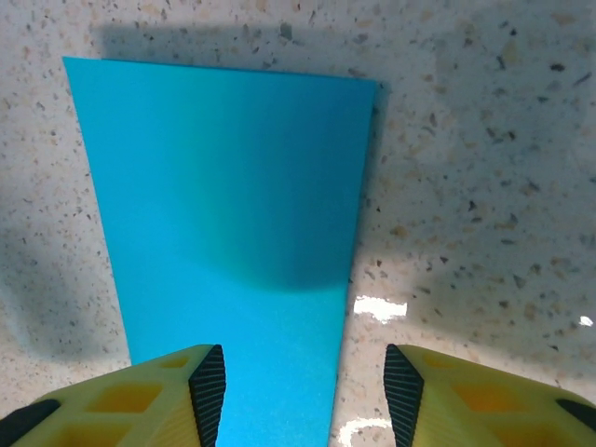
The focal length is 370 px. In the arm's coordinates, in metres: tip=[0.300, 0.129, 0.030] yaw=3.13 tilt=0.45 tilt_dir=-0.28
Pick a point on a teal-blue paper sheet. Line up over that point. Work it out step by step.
Teal-blue paper sheet: at (226, 171)
Where the gripper would land: (335, 316)
Offset right in the picture ≈ -0.036 m
Offset up in the picture ≈ 0.044 m
Picture right, in the arm's axes = (cos(yaw), sin(yaw)) = (cos(3.13), sin(3.13)) = (-1.000, 0.012)
Picture up, in the arm's axes = (-sin(yaw), cos(yaw)) = (-0.012, -1.000)
Move = offset right · picture right + offset up · picture up = -0.036 · (-1.000, 0.012) + 0.044 · (-0.012, -1.000) = (0.035, -0.044) m
Target = tip + move = (0.300, 0.129) + (0.035, -0.044) = (0.335, 0.085) m
Length of the move = √(0.035² + (-0.044)²) = 0.056 m
Lined up to begin with (within 0.02 m)? 0.056 ≥ 0.02, so no
